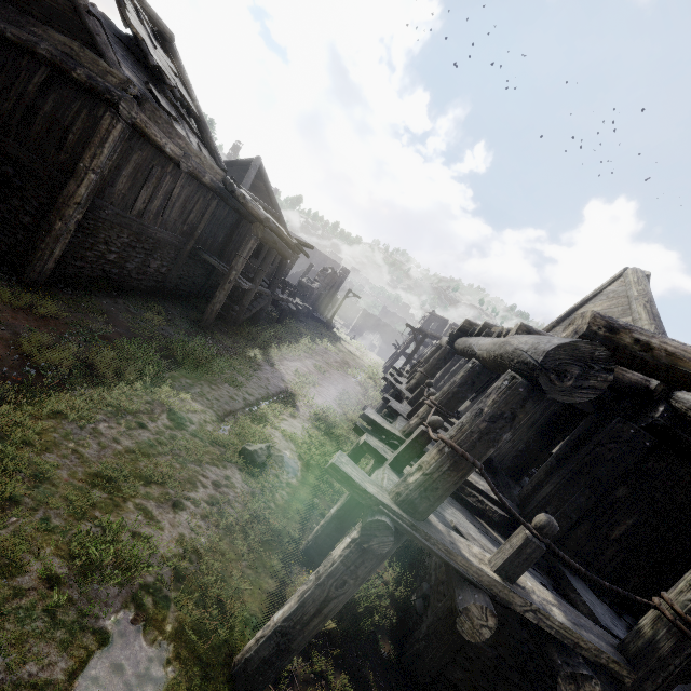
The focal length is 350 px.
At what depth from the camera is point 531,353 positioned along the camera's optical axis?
3.26m

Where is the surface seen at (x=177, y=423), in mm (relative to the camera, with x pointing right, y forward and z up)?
(-3415, 7027, -1592)

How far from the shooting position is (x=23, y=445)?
458cm

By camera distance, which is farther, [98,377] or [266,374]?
[266,374]

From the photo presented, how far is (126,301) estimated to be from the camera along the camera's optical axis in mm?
11125

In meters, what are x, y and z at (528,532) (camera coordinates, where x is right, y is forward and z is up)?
(1.73, 3.27, -1.77)

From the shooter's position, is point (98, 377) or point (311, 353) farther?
point (311, 353)

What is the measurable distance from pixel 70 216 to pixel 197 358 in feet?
14.9

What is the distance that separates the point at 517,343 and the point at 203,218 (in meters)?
12.9

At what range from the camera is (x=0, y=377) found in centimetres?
557

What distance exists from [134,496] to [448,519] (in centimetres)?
433

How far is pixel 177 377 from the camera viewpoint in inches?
346

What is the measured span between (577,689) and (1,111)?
47.8ft

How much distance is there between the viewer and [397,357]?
30688 mm

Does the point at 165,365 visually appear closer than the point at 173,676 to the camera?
No

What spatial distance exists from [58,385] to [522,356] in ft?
24.4

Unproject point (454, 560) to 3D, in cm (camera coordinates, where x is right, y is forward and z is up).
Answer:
(99, 316, -197)

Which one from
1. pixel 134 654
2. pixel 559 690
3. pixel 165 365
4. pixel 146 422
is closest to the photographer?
pixel 559 690

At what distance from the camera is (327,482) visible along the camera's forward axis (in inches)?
354

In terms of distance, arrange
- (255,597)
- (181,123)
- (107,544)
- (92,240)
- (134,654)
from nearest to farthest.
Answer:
(134,654) < (107,544) < (255,597) < (92,240) < (181,123)

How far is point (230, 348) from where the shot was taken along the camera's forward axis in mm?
13398

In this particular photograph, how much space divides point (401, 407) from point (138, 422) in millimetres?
5262

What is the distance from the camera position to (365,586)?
577 centimetres
